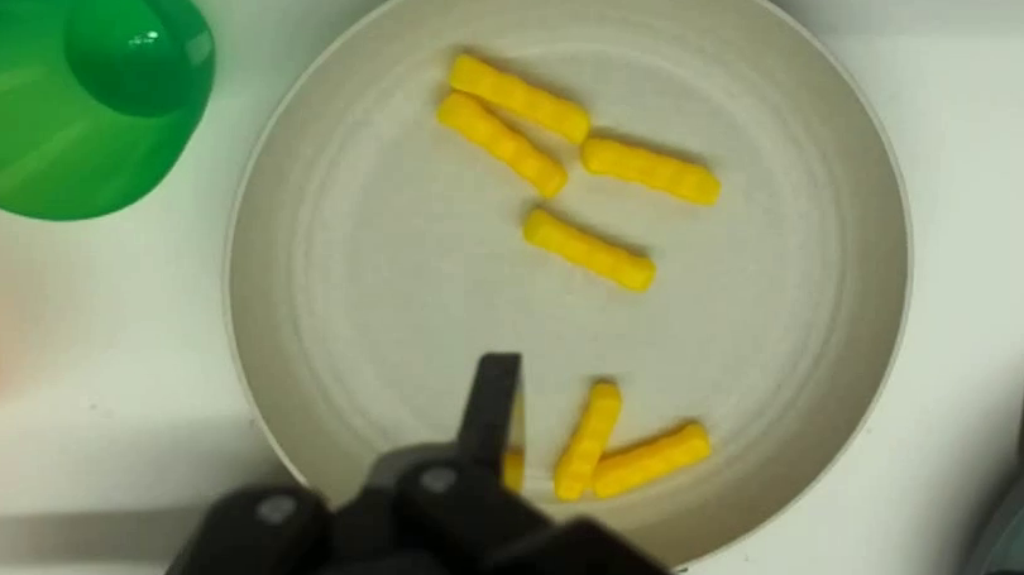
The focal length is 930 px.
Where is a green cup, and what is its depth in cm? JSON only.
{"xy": [17, 99], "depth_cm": 27.6}
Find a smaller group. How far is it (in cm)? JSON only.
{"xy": [652, 458], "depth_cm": 37.9}
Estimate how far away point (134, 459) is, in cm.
37.6
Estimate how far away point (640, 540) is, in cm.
38.2
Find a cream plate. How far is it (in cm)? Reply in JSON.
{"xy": [321, 226], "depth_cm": 34.2}
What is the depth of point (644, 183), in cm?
34.0
